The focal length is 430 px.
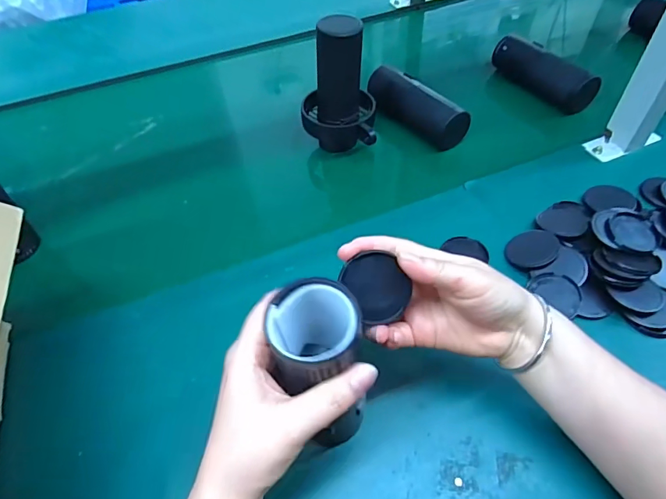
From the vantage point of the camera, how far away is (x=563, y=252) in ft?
1.425

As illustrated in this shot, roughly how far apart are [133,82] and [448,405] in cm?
74.2

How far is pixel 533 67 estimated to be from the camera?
0.654 m

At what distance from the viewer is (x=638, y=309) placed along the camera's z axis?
398 millimetres

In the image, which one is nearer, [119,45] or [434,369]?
[434,369]

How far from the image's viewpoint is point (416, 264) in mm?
284

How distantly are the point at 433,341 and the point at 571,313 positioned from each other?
0.173 m

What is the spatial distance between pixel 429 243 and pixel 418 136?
0.208 m

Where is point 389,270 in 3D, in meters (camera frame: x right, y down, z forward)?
(0.038, 0.015, 0.293)

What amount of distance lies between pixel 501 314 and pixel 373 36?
28.19 inches

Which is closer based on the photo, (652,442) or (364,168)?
(652,442)

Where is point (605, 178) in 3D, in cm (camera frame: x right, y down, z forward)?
(33.5, -8.8, 52.5)

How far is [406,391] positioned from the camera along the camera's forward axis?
14.62 inches

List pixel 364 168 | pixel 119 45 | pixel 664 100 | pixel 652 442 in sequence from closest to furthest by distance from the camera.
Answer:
pixel 652 442 → pixel 664 100 → pixel 364 168 → pixel 119 45

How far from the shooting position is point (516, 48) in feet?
2.189

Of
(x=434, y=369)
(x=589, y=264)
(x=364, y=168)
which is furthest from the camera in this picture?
(x=364, y=168)

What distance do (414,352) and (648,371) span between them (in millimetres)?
208

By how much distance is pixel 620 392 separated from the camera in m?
0.289

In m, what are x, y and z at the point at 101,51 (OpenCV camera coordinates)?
(-0.451, -0.385, 0.831)

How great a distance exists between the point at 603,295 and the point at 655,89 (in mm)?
261

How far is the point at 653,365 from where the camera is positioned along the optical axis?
1.259 feet

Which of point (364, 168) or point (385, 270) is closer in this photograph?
point (385, 270)

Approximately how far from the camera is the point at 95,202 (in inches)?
22.69
